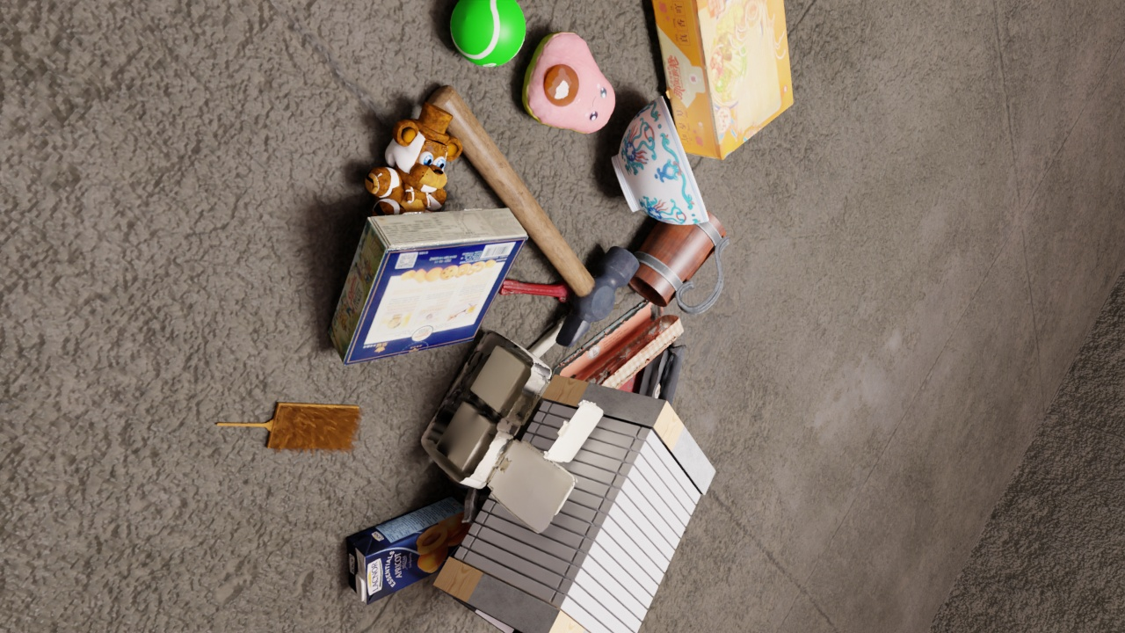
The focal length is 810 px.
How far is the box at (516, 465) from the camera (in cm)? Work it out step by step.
Edges: (552, 334), (464, 486)
Physical span parallel to the image plane ≈ 17.3 cm
Span in the image = √((552 - 464)² + (486 - 334)²) = 176 px
Distance from the camera = focal length × physical span / span in the image = 810 × 17.3 / 176 = 79.6 cm
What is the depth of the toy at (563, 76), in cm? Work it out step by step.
Edges: (569, 32), (569, 130)
Physical span parallel to the image plane ≈ 9.7 cm
Span in the image = 130 - 32 = 98 px
Distance from the camera = focal length × physical span / span in the image = 810 × 9.7 / 98 = 80.2 cm
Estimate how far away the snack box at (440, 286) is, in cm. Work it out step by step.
Edges: (341, 360), (510, 211)
Physical span parallel to the image plane ≈ 20.0 cm
Span in the image = √((510 - 341)² + (360 - 211)²) = 225 px
Distance from the camera = focal length × physical span / span in the image = 810 × 20.0 / 225 = 72.0 cm
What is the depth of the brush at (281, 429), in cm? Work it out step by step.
Edges: (216, 423), (359, 425)
Physical span parallel to the image plane ≈ 12.9 cm
Span in the image = √((359 - 216)² + (425 - 423)²) = 143 px
Distance from the camera = focal length × physical span / span in the image = 810 × 12.9 / 143 = 73.1 cm
